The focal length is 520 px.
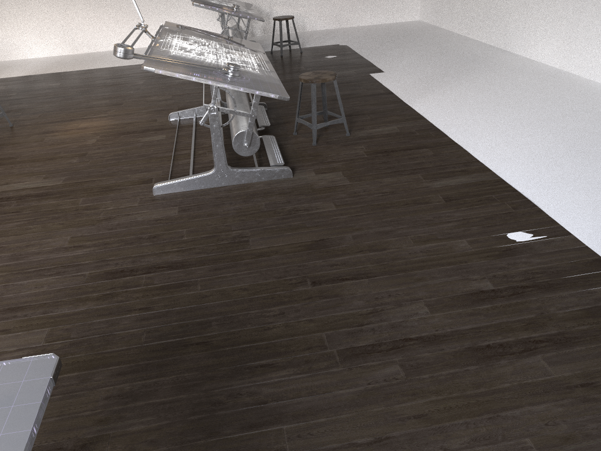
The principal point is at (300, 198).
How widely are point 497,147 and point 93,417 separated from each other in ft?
10.7

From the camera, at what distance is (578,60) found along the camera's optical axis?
5.56 m

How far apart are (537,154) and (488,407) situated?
2.46 metres

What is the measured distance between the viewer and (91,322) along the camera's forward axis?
7.88 feet

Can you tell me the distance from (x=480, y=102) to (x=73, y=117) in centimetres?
414

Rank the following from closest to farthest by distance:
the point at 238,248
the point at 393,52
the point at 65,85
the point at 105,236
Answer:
1. the point at 238,248
2. the point at 105,236
3. the point at 65,85
4. the point at 393,52

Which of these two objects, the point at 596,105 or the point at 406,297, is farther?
the point at 596,105

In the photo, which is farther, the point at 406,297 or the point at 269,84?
the point at 269,84

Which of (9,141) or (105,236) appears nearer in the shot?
(105,236)

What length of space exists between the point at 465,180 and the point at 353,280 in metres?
1.35

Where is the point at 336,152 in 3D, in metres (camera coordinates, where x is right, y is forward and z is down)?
(0.28, 4.09, -0.36)

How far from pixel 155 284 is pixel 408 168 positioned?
1964mm

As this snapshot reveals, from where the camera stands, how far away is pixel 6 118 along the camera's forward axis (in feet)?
17.4

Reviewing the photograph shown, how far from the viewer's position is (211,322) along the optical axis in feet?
7.69

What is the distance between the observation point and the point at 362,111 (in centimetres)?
499

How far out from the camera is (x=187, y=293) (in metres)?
2.56

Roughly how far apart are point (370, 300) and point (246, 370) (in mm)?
670

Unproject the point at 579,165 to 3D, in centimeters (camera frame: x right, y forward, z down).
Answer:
(192, 357, -23)

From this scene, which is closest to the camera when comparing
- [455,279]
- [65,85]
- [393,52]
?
[455,279]

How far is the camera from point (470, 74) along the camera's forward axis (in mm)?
5930

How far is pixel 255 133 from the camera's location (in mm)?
3630

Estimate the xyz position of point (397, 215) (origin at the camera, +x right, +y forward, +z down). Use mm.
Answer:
(582, 3116, 101)

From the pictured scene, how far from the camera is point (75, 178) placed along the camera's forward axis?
398cm
